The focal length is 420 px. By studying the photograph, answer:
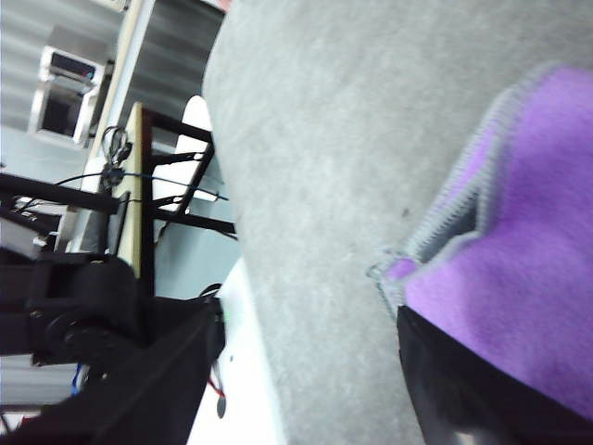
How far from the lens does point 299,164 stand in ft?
1.011

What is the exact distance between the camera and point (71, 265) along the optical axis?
0.319 metres

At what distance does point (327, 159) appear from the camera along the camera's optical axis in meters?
0.277

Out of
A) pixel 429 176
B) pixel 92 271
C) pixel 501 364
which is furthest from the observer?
pixel 92 271

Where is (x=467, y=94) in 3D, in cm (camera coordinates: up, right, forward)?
(5.7, 7.3, 18.9)

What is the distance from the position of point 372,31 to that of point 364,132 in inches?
2.65

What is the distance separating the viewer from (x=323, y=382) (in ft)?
0.766

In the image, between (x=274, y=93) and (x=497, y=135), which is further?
(x=274, y=93)

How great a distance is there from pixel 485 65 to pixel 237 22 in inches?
15.78

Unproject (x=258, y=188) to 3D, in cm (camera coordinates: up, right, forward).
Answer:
(2.8, -4.0, 36.3)

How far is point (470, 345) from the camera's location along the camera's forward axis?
14.5 centimetres

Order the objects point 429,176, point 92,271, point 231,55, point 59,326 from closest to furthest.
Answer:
point 429,176 < point 59,326 < point 92,271 < point 231,55

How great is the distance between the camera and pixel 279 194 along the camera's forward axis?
326mm

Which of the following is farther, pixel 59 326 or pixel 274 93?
pixel 274 93

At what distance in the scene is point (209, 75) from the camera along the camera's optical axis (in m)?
0.570

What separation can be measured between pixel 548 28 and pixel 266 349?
0.244m

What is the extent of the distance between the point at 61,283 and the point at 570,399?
31.7 centimetres

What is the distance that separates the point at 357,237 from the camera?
234mm

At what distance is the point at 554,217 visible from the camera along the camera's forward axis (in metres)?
0.130

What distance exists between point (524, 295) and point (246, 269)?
9.84 inches

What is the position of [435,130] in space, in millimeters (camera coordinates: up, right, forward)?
(43, 63, 201)

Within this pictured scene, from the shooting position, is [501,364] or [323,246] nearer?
[501,364]

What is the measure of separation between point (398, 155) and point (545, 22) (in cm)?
8.3
